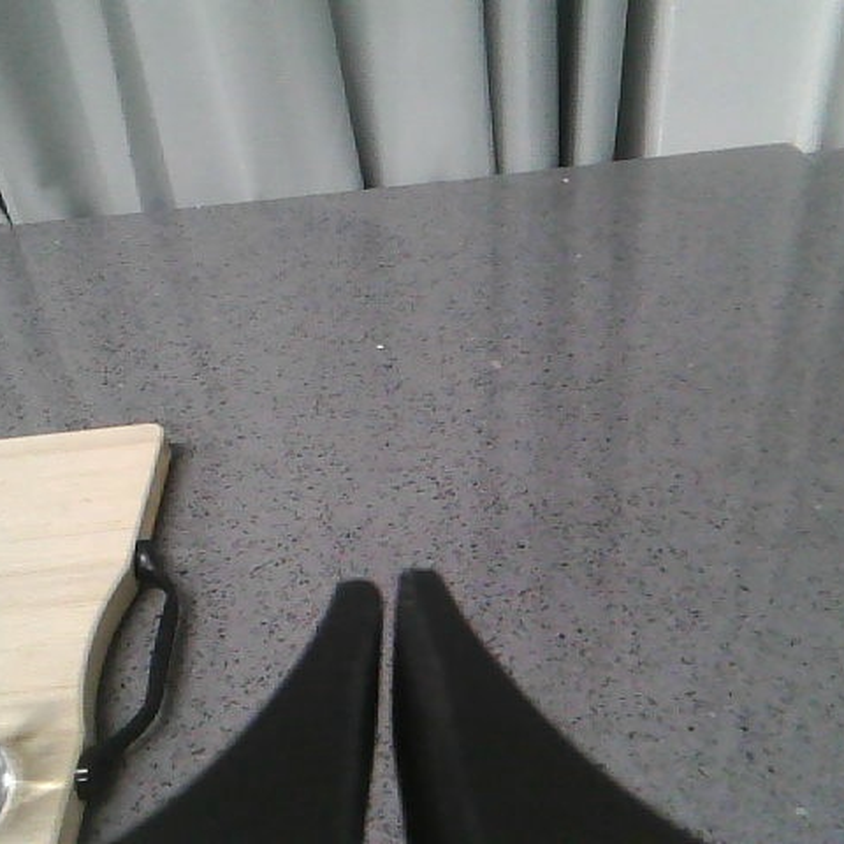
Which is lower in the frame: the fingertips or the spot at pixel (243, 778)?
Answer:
The spot at pixel (243, 778) is lower in the frame.
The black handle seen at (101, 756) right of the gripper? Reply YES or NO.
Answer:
NO.
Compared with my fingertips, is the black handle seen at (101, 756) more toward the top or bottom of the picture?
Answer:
The black handle seen at (101, 756) is closer to the bottom edge than the fingertips.
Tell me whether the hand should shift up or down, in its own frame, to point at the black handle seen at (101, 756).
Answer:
You'd move down.
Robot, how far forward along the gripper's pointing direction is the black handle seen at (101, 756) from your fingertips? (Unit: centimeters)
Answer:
The black handle seen at (101, 756): 13.7 cm.
